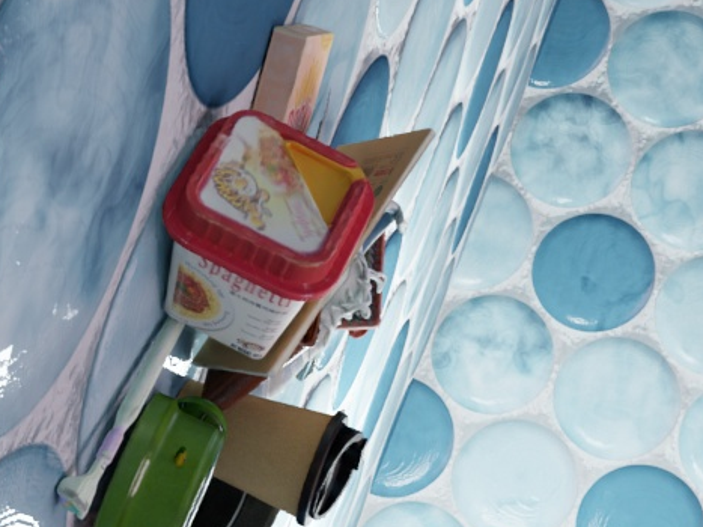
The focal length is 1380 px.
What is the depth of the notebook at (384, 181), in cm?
99.7
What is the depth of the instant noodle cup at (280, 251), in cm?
88.5
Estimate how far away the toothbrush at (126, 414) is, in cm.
89.5
